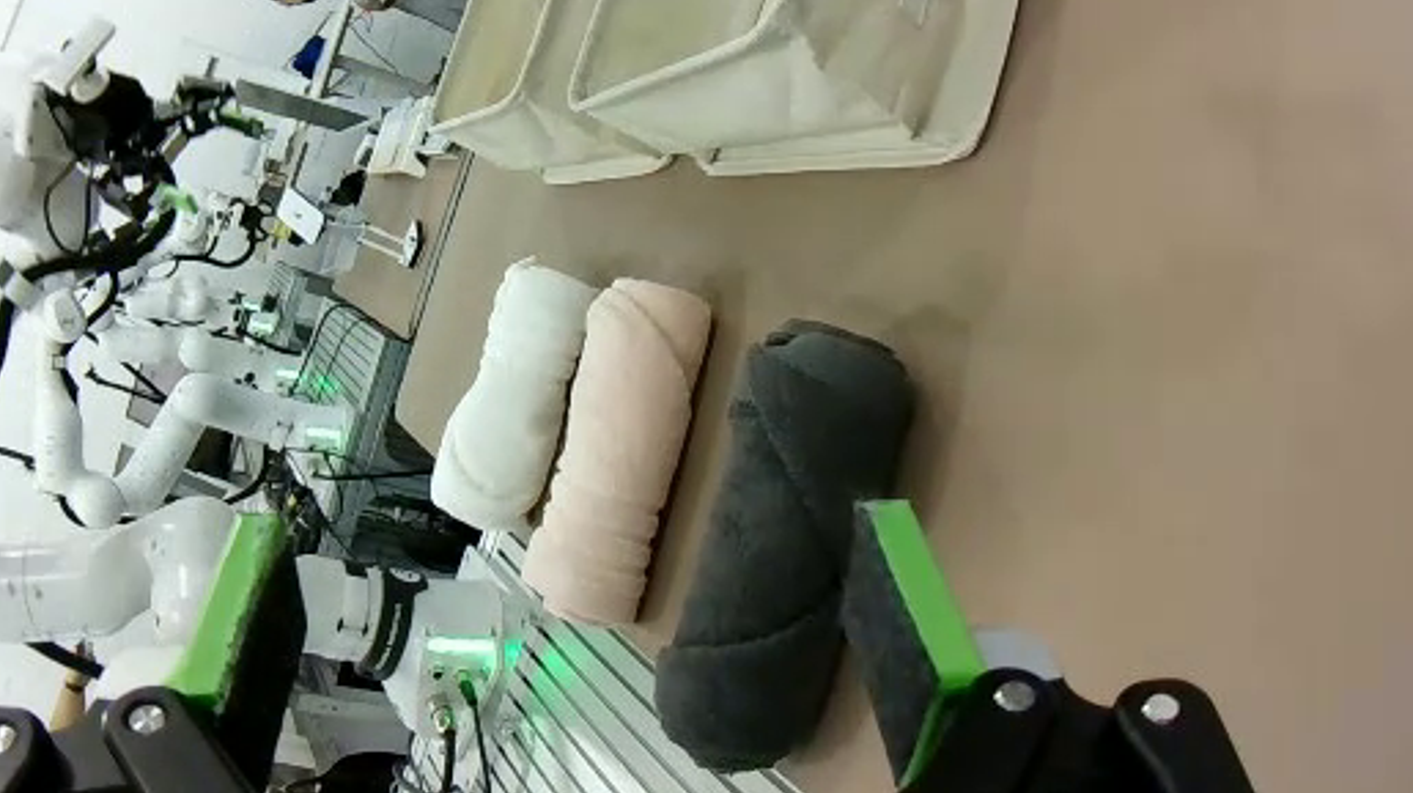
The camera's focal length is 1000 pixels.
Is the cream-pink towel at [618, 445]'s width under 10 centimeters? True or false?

true

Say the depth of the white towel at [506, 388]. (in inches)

~29.8 inches

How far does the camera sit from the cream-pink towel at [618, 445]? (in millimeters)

~593 millimeters

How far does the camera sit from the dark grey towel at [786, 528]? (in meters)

~0.417 meters

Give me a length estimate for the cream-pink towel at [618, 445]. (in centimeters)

~21.2 centimeters

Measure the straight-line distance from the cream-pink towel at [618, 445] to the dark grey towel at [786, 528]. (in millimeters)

~189 millimeters

